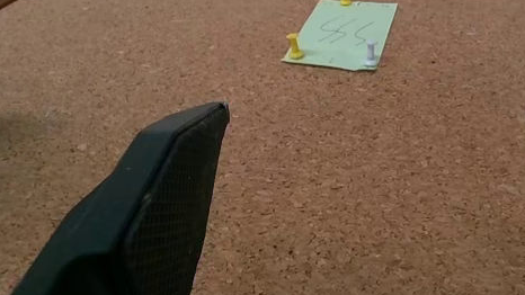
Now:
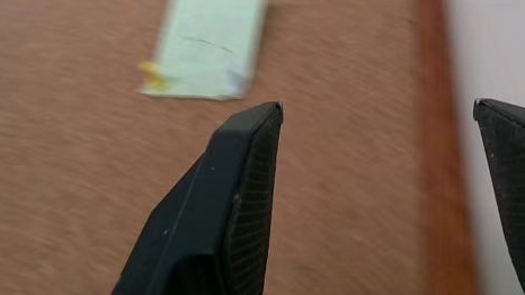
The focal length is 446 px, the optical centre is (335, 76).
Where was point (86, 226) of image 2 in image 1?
[241, 157]
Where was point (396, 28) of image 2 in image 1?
[518, 28]
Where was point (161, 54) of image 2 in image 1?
[300, 33]
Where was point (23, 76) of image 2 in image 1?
[170, 41]
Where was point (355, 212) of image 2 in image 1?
[503, 168]
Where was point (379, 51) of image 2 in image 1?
[504, 44]
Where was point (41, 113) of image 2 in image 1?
[190, 69]
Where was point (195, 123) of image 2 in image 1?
[334, 87]
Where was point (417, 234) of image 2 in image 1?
out of view
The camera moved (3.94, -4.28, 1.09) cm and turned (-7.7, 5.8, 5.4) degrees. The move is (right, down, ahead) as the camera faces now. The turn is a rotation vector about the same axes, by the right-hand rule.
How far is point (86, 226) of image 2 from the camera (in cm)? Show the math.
Match in image 1: (241, 157)
Lens distortion: small
Without the rotation = (241, 157) rotated by (7.7, -5.8, -5.4) degrees = (200, 108)
Disparity in y = 108 − 226 = -118 px
Pixels from centre = 108 − 76 = 32 px
Depth = (focal length × move down − pixels from centre × move ahead) ÷ disparity = (446 × (-4.28) − 32 × 1.09) ÷ (-118) = (-1908.88 − 34.88) ÷ (-118) = -1943.76 ÷ (-118) = 16.5 cm
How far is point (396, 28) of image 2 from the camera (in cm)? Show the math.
Match in image 1: (518, 28)
Lens distortion: small
Without the rotation = (518, 28) rotated by (7.7, -5.8, -5.4) degrees = (463, -46)
Disparity in y = -46 − 28 = -74 px
Pixels from centre = -46 − 76 = -122 px
Depth = (focal length × move down − pixels from centre × move ahead) ÷ disparity = (446 × (-4.28) − (-122) × 1.09) ÷ (-74) = (-1908.88 − (-132.98)) ÷ (-74) = -1775.9 ÷ (-74) = 24.0 cm
